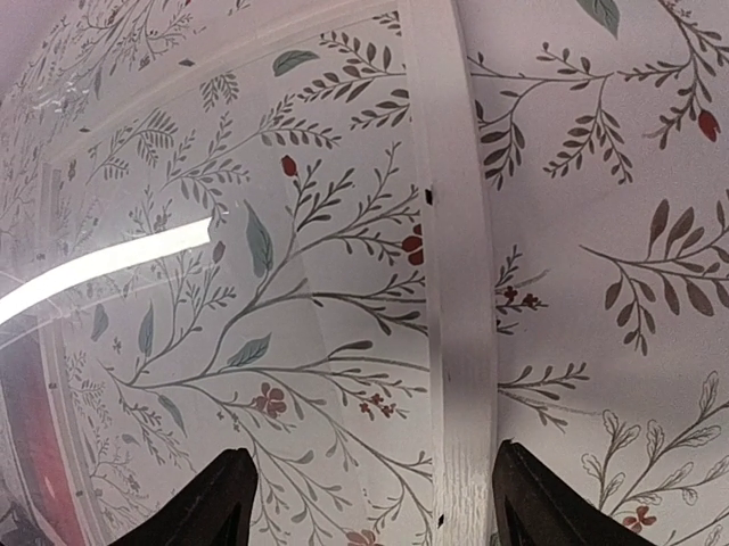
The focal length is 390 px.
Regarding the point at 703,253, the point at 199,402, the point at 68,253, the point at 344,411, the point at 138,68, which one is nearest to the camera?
the point at 703,253

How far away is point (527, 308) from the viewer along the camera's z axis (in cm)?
11.3

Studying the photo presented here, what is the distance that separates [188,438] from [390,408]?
0.119 meters

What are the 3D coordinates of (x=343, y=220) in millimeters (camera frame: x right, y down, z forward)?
(-8, -18, 139)

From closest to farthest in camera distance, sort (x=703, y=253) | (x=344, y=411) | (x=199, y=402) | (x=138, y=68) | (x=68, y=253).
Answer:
1. (x=703, y=253)
2. (x=344, y=411)
3. (x=199, y=402)
4. (x=138, y=68)
5. (x=68, y=253)

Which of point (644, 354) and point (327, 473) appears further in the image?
point (327, 473)

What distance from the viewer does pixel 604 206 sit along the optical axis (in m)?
0.103

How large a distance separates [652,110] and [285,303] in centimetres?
14.9

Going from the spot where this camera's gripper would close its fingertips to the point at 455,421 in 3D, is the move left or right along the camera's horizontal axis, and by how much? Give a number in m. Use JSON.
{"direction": "right", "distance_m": 0.028}

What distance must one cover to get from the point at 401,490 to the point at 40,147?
16.49 inches

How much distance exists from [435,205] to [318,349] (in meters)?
0.069

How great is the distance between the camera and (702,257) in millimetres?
89

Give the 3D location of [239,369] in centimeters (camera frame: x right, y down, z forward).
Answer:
(-5.5, 4.3, 16.0)

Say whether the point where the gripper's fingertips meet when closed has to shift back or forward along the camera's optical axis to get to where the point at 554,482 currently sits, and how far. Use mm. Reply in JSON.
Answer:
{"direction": "back", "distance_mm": 24}

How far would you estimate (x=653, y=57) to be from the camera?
0.300ft

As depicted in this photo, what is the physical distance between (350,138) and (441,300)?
6.7cm

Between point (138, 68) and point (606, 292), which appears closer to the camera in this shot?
point (606, 292)

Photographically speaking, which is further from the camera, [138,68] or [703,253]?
[138,68]

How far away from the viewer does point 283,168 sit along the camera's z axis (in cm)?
14.9

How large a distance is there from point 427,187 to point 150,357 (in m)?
0.171

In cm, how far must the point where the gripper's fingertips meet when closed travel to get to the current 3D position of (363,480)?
5.2

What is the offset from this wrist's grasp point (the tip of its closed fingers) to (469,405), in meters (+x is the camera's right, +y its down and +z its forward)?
(0.033, -0.008, 0.026)

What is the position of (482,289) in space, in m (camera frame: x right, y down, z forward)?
(0.035, 0.006, 0.116)

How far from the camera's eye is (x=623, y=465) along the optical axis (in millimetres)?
98

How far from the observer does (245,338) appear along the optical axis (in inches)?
6.23

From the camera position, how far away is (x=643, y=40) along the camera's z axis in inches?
3.64

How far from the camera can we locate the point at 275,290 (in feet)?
0.496
